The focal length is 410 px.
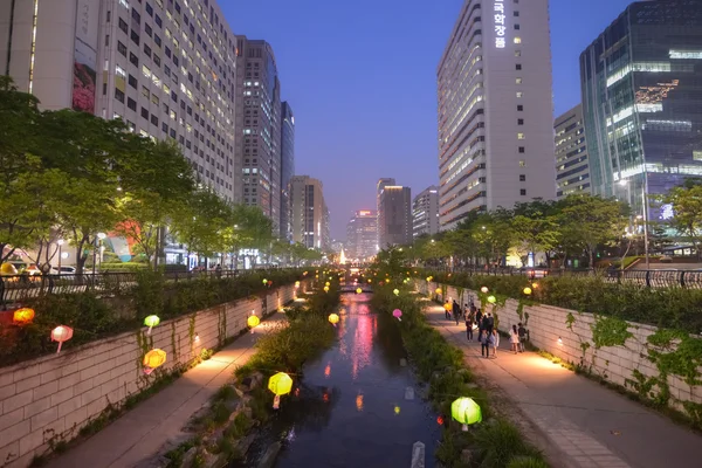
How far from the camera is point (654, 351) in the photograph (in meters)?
13.1

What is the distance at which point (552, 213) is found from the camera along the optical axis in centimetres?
6800

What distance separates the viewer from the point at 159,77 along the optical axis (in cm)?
7300

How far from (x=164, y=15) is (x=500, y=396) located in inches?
3378

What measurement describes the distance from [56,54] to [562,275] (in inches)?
2441

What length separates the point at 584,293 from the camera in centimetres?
1833

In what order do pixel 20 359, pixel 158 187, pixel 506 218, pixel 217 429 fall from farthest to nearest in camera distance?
pixel 506 218 → pixel 158 187 → pixel 217 429 → pixel 20 359

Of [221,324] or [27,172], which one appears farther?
[221,324]

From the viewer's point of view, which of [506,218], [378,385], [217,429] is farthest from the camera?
[506,218]

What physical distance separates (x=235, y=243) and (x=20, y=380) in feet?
162

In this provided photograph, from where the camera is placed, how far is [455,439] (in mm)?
12695

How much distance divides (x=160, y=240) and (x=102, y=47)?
34375mm

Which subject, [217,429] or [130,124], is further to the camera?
[130,124]

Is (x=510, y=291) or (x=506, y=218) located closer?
(x=510, y=291)

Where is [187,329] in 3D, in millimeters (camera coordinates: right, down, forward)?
(-8069, 4714, 20172)

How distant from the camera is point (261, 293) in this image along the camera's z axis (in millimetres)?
37844

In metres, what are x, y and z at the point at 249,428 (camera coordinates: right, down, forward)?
(-3.77, 7.26, 15.21)

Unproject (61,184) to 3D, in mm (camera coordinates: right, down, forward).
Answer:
(-14171, -2433, 19969)

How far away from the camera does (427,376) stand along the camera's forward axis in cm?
2205

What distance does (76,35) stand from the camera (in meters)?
54.3

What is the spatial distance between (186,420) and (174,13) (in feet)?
287

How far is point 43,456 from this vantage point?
10.2m

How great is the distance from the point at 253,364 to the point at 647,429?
15416 millimetres
